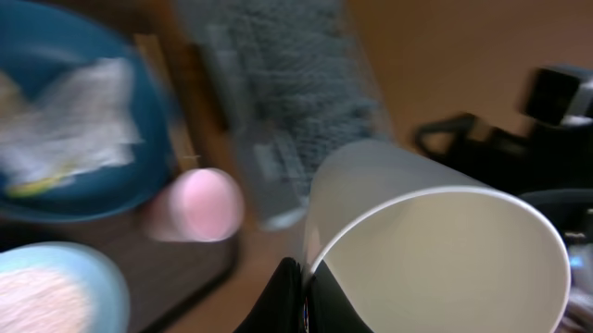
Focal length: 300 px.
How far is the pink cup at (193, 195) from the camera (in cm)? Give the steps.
Actual size ≈ 7.0 cm
Edge pixels: (193, 170), (193, 240)
Size in pixels = 240 − 170 = 70 px
Distance = focal length × actual size ÷ size in pixels = 300 × 7.0 ÷ 70 = 30.0 cm
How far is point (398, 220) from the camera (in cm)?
13.0
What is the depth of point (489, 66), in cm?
75.2
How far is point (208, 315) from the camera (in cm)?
37.2
